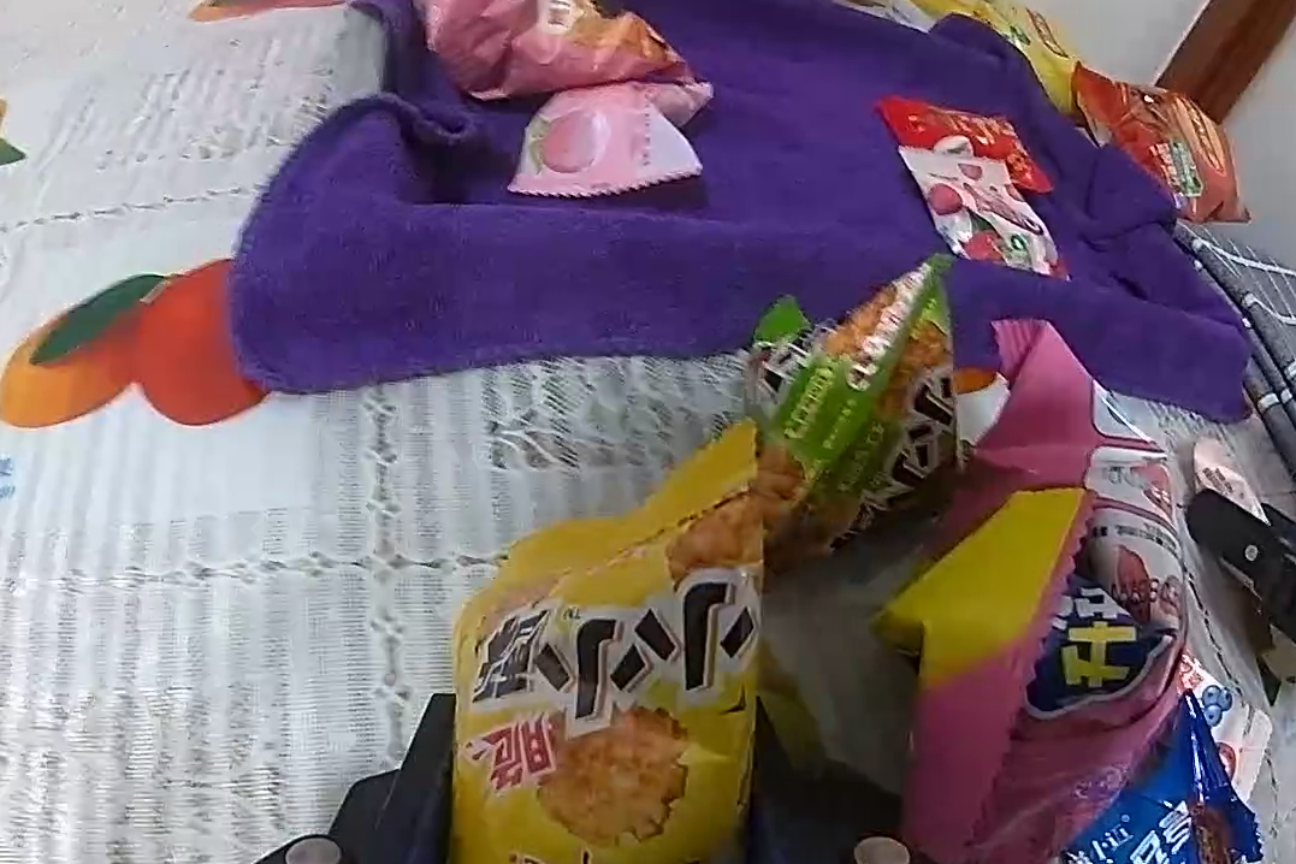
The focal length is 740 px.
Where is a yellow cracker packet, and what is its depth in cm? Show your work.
Location: (608, 752)
Edge pixels: (457, 753), (751, 762)
Apparent span = sqrt((751 - 457)^2 + (762 - 753)^2) = 294 px
Actual span ≈ 3.8 cm
Depth = focal length * actual span / apparent span = 740 * 3.8 / 294 = 9.6 cm
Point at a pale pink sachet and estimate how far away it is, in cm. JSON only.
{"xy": [602, 151], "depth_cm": 19.3}
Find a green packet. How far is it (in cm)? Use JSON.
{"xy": [860, 427], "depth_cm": 12.3}
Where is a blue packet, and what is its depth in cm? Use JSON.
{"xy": [1167, 836], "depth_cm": 11.8}
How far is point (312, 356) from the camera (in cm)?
14.8
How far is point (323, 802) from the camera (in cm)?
11.5
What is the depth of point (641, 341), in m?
0.169
